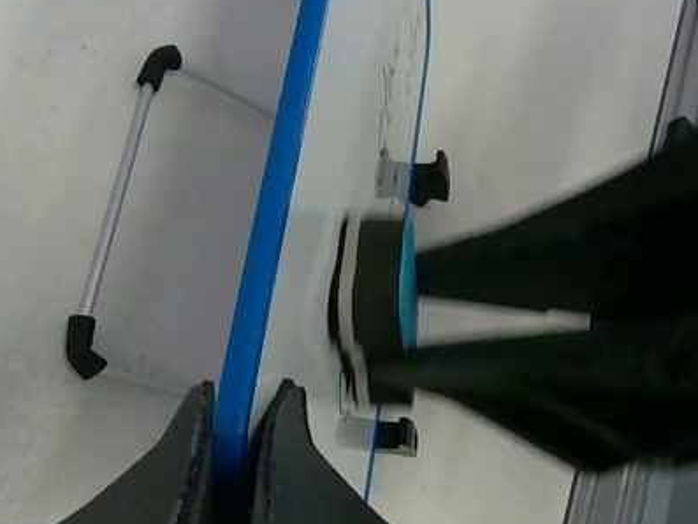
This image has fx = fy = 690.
What's the distance to the surface at [644, 445] from the camera position? (Unit: cm) Answer in a sentence.
The distance from the camera to the surface at [644, 445] is 20.0cm.
What is the distance between the camera and the surface at [296, 480]? (Unit: cm) Answer in a sentence.
From where the picture was taken, the surface at [296, 480] is about 9.5cm away.
Is the distance from the camera to the surface at [623, 118] greater than the distance to the surface at [183, 46]? Reply YES or NO.
YES
The surface at [612, 396] is how far from the camera? (Unit: cm) Answer in a sentence.
Relative to the camera, the surface at [612, 396] sits at a depth of 19.7cm.
distance camera the surface at [88, 97]
(Unit: cm) Answer in a sentence.
Relative to the camera, the surface at [88, 97] sits at a depth of 29.5cm.
How far into the scene is the surface at [36, 301], counting from the camera? (Unit: cm) Answer in a sentence.
From the viewpoint of this photo, the surface at [36, 301] is 25.8cm away.
